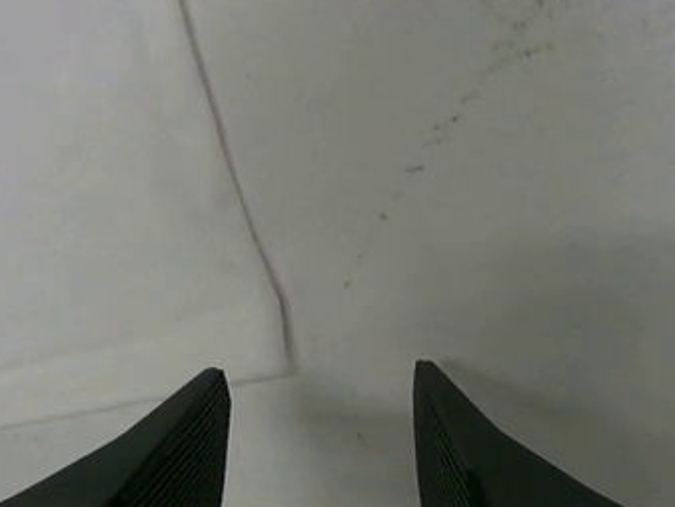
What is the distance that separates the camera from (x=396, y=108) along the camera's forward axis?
153 mm

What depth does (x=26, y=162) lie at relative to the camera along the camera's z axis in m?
0.215

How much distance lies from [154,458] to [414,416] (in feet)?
0.216

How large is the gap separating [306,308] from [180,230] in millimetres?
39

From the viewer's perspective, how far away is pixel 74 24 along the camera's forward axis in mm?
198

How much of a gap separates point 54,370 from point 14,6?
99 millimetres

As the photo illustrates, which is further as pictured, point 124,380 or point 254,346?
point 124,380

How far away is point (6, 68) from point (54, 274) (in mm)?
57

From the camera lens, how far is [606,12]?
0.428ft

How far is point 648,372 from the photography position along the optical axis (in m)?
0.134

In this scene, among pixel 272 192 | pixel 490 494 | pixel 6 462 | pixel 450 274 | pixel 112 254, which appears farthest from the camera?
pixel 6 462

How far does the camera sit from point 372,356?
164 millimetres

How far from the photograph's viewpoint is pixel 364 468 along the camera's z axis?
16.9 centimetres

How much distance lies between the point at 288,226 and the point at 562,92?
64 mm

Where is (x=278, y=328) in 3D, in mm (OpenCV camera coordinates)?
(-13, 17, 176)

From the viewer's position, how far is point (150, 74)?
186 millimetres

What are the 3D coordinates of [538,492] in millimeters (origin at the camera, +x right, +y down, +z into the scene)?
(22, 26, 85)

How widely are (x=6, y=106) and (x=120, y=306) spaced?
0.215 ft

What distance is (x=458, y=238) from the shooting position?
150 millimetres

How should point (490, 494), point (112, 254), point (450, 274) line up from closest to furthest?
point (490, 494), point (450, 274), point (112, 254)

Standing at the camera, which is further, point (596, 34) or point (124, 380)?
point (124, 380)

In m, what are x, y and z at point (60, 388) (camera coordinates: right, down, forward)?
(-0.078, 0.038, 0.220)

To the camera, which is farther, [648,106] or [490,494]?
[648,106]
